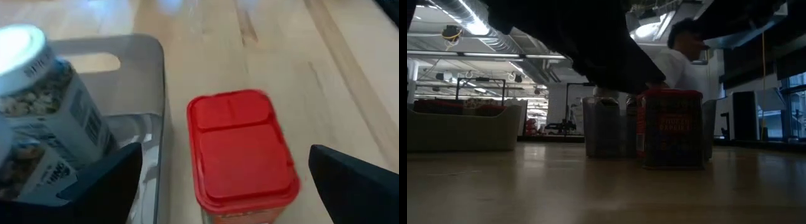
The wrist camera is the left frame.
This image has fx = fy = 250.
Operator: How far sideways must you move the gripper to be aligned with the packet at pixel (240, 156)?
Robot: Approximately 0.4 inches right.
